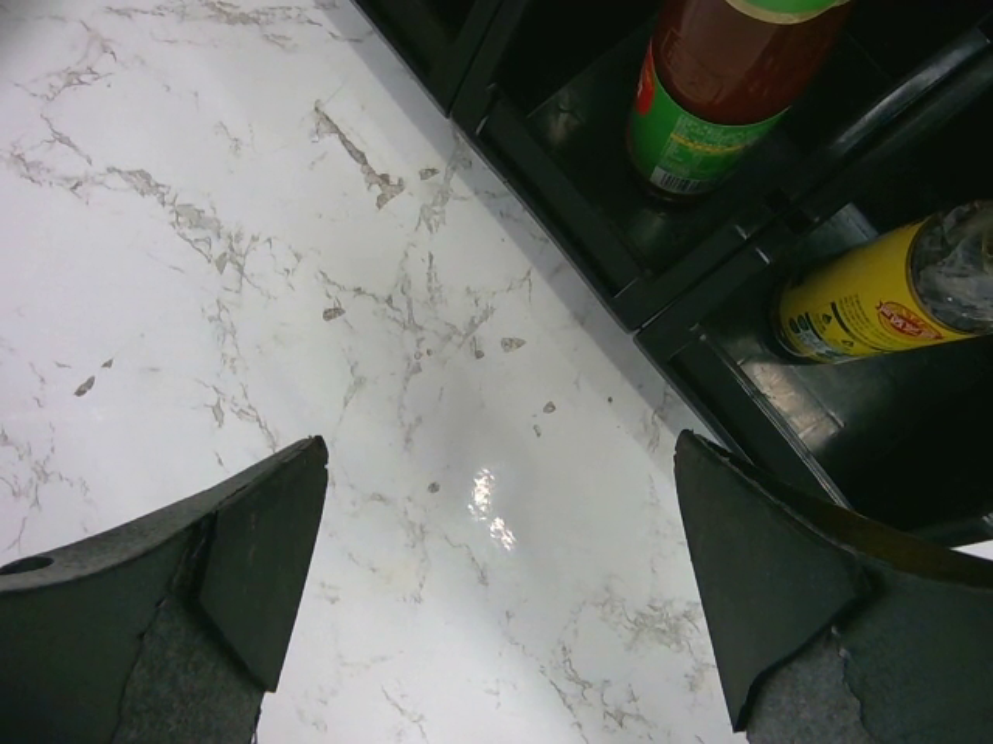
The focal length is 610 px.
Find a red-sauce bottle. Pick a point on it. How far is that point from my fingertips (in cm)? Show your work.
Where the fingertips would meet: at (498, 450), depth ~ 14.9 cm
Red-sauce bottle: at (730, 62), depth ~ 16.8 cm
Forward = object depth - fingertip depth = 16.8 - 14.9 = 1.9 cm
Right of the fingertips ~ 6.4 cm
Down from the fingertips ~ -10.5 cm
Distance = sqrt(forward**2 + right**2 + down**2) = sqrt(1.9**2 + 6.4**2 + (-10.5)**2) = 12.4 cm
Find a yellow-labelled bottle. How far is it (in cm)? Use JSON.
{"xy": [908, 290], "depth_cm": 16.8}
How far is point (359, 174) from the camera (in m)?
0.289
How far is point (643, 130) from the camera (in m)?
0.231
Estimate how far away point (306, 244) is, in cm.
28.8
